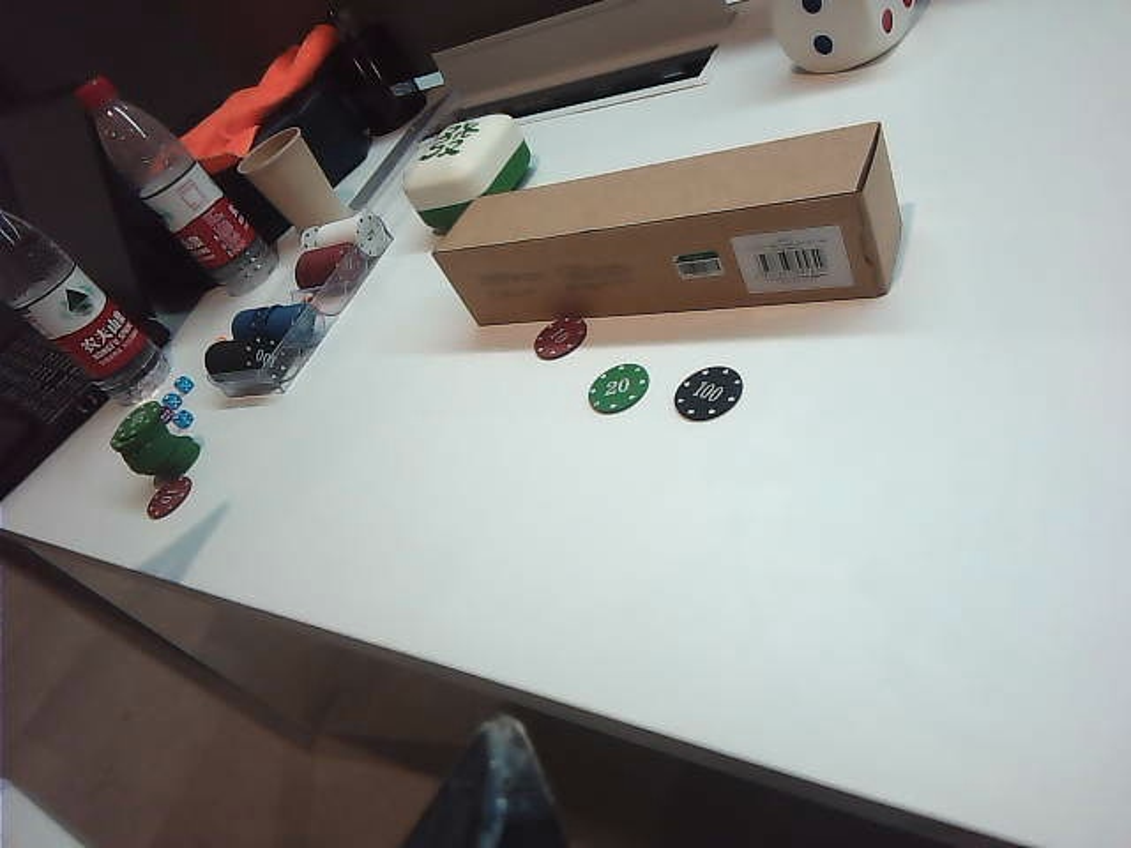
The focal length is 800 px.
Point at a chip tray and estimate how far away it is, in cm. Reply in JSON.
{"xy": [292, 317], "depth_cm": 66.9}
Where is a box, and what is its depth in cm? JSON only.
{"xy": [674, 228], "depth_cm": 45.5}
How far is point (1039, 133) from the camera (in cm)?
46.8
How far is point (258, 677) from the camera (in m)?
1.438
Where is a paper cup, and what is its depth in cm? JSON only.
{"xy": [292, 174], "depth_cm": 81.3}
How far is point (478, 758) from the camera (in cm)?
8.9
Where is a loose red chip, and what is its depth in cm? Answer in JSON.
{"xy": [170, 497], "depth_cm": 62.1}
